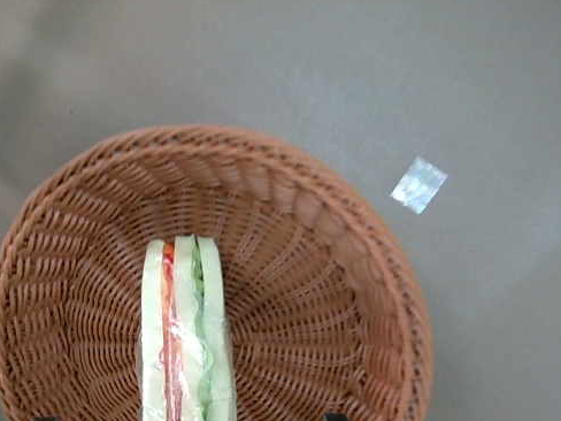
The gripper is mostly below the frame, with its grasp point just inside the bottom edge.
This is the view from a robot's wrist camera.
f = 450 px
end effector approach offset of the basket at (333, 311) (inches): 6
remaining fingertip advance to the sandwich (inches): 3
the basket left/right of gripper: right
